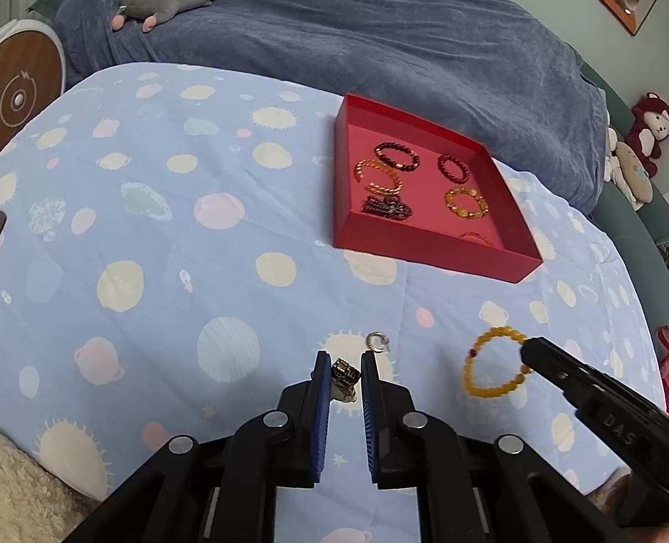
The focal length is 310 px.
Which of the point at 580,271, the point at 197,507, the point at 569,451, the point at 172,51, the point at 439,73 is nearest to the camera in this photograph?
the point at 197,507

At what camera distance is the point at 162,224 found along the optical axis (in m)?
0.24

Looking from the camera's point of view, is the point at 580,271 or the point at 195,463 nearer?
the point at 195,463

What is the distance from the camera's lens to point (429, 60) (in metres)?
0.95

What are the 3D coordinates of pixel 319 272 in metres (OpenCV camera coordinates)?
(-0.012, 0.001, 0.266)

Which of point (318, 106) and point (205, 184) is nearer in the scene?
point (205, 184)

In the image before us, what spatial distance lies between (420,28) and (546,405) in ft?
4.23

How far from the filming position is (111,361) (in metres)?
0.17

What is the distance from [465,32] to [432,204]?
1.14 meters

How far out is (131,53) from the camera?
639 mm

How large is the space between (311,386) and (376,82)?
92.1 cm

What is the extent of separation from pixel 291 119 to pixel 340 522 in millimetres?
447

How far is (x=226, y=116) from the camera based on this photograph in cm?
35.8

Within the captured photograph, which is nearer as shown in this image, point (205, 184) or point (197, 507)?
point (197, 507)

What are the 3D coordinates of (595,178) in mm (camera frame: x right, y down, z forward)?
(1164, -432, 992)

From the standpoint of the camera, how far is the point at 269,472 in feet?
0.20

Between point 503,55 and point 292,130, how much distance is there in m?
1.22

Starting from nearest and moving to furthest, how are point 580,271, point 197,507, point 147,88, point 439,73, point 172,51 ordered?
point 197,507, point 147,88, point 580,271, point 172,51, point 439,73

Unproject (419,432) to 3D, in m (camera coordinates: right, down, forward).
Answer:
(0.021, 0.041, 0.070)

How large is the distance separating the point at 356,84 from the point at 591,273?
2.532 ft

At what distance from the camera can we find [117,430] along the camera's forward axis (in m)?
0.15

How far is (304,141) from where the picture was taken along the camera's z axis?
367 mm

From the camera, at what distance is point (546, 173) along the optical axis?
0.94 m
